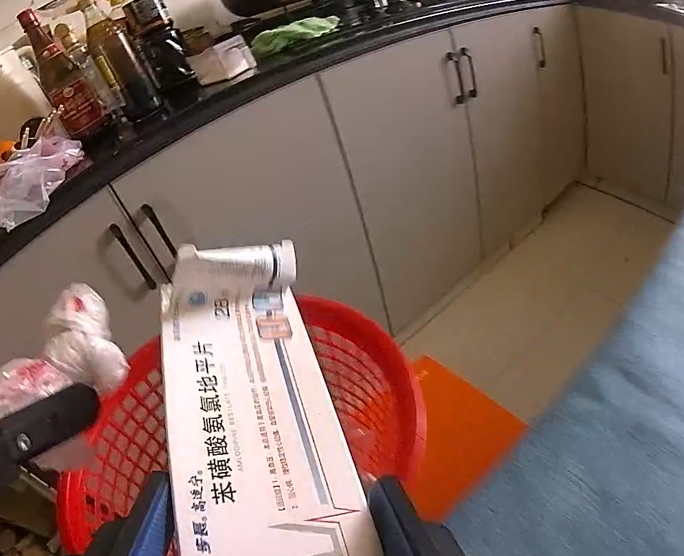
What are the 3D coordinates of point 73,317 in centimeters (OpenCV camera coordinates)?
(-11.2, 1.3, 16.1)

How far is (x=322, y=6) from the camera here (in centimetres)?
89.5

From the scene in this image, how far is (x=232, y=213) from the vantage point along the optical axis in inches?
27.75

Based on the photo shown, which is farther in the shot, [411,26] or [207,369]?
[411,26]

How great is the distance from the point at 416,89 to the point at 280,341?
858 mm

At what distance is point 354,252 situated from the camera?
0.922 m

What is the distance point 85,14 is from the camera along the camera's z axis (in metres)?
0.521

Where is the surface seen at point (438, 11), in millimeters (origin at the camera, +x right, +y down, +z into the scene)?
(234, -602, 842)

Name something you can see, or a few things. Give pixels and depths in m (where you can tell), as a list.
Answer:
- white tube [243,264]: 0.150 m
- long white medicine box [265,447]: 0.108 m
- blue cloth [673,483]
- basket [372,361]: 0.231 m

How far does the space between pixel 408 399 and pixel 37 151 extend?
57.3cm

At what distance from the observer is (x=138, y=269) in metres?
0.619

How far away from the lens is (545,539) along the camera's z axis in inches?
5.21

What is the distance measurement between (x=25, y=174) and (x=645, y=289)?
648 millimetres

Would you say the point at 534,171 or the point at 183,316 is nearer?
the point at 183,316

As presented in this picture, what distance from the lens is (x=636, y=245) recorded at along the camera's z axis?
4.121ft

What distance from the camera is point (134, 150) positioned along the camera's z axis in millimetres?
558

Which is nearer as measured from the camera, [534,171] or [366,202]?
[366,202]

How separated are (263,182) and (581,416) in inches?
25.16
